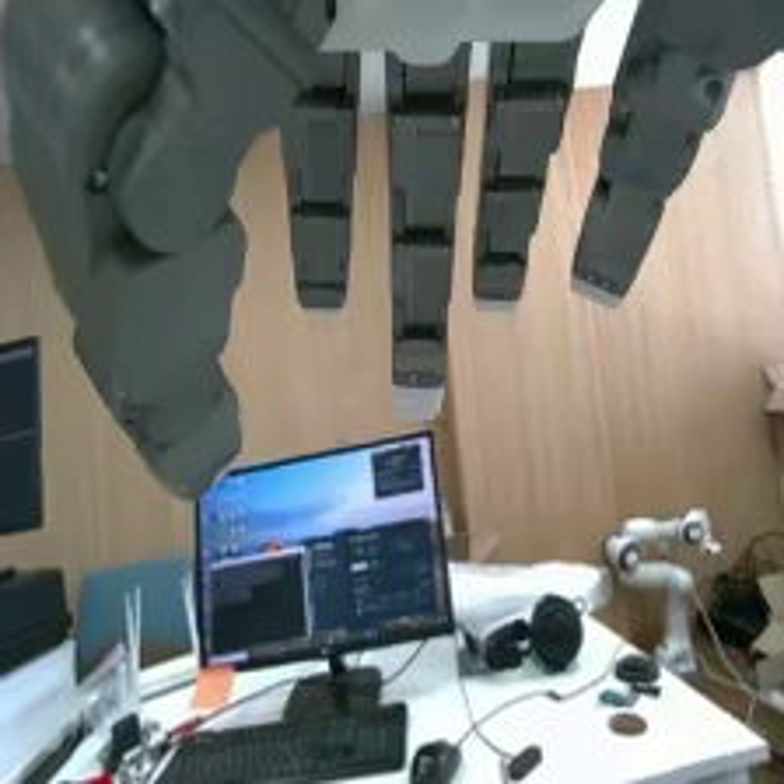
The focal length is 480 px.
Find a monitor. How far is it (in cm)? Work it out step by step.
Position in the image: (344, 551)
Edges: (199, 569), (441, 536)
Apparent size = √((441 − 199)² + (569 − 536)²) = 244 px
Physical size ≈ 53.1 cm
Depth = focal length × physical size ÷ apparent size = 480 × 53.1 ÷ 244 = 104.5 cm
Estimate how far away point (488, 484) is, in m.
2.559
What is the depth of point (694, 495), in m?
2.891
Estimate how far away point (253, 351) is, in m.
2.780
